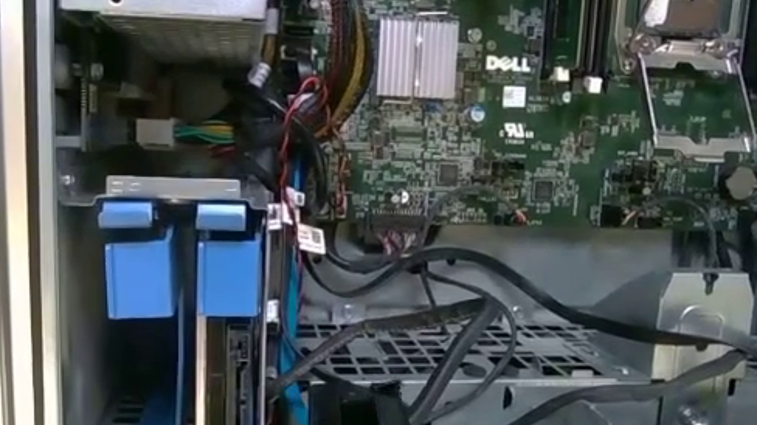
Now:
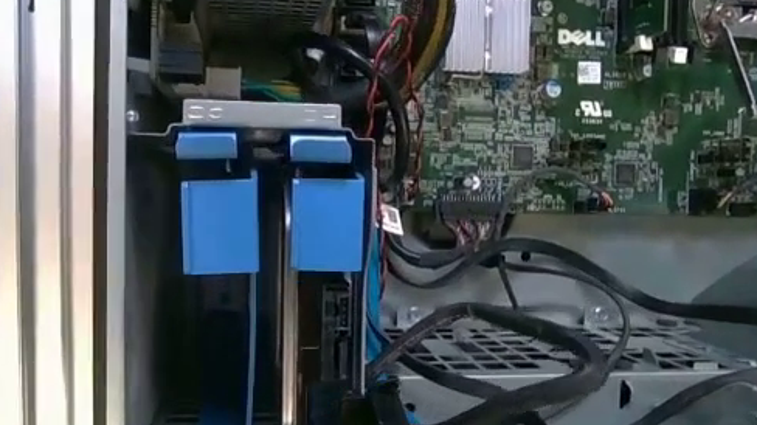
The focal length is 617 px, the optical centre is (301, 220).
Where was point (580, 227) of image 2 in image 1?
[502, 235]
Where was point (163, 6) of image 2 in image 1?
[94, 84]
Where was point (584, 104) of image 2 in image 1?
[507, 126]
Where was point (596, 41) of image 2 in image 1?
[522, 67]
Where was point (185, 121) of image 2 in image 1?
[108, 194]
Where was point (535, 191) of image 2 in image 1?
[459, 205]
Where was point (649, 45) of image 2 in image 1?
[566, 76]
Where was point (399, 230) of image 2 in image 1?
[321, 249]
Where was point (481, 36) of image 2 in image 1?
[411, 64]
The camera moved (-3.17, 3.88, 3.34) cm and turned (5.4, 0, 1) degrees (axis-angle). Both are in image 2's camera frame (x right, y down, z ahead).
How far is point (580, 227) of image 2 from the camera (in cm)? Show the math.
Match in image 1: (502, 235)
Lens distortion: small
Corrected for the turn = (502, 235) rotated by (-5.4, 0, -1) degrees = (504, 290)
Shift in x = 504 - 580 = -76 px
Pixels from centre = 504 - 301 = 203 px
Depth = (focal length × move right - pixels from centre × move ahead) / shift = (617 × (-3.17) - 203 × 3.34) / (-76) = (-1955.89 - 678.02) / (-76) = -2633.91 / (-76) = 34.7 cm
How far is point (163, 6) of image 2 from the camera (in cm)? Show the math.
Match in image 1: (94, 84)
Lens distortion: small
Corrected for the turn = (94, 84) rotated by (-5.4, 0, -1) degrees = (95, 147)
Shift in y = 147 - 6 = 141 px
Pixels from centre = 147 - 220 = -73 px
Depth = (focal length × move down - pixels from centre × move ahead) / shift = (617 × 3.88 - (-73) × 3.34) / 141 = (2393.96 - (-243.82)) / 141 = 2637.78 / 141 = 18.7 cm
